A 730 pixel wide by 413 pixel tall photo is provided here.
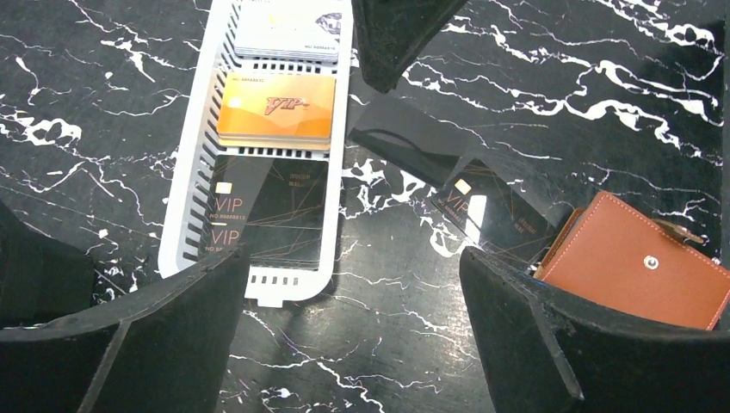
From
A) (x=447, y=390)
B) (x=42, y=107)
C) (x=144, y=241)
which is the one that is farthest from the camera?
(x=42, y=107)

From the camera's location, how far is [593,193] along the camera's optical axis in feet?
0.96

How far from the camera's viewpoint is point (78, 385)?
0.06 m

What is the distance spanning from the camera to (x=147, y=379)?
7.9 centimetres

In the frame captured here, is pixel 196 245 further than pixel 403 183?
No

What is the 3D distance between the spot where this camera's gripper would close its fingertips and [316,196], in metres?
0.13

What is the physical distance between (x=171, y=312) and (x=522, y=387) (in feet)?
0.29

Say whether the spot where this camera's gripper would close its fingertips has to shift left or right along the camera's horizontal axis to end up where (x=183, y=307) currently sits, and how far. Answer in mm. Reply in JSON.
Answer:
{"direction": "left", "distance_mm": 43}

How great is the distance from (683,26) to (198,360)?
472 mm

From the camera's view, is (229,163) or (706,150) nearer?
(229,163)

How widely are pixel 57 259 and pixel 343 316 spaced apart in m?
0.17

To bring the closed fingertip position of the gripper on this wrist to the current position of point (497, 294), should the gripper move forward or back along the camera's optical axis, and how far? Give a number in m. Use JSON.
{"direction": "back", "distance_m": 0.038}

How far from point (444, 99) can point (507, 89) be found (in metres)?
0.06

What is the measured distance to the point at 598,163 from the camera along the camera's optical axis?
0.30 metres

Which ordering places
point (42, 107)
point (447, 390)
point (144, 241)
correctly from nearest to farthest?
point (447, 390) < point (144, 241) < point (42, 107)

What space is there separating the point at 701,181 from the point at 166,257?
40.4cm

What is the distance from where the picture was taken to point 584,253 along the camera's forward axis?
0.838 ft

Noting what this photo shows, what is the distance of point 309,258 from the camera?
259 mm

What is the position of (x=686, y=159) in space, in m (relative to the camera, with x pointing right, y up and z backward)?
(0.270, 0.042, -0.302)

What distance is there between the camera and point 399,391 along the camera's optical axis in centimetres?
24.5

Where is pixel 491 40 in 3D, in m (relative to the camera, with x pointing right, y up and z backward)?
(0.119, 0.152, -0.330)

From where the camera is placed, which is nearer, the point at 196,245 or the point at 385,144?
the point at 196,245

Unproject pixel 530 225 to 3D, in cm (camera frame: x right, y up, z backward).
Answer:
(13.1, -1.2, -28.1)

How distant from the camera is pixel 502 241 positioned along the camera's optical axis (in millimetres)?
277

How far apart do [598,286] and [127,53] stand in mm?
410

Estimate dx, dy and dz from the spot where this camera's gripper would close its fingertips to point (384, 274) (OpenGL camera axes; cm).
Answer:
(2.1, -2.9, -11.8)

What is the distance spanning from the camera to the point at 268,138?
283mm
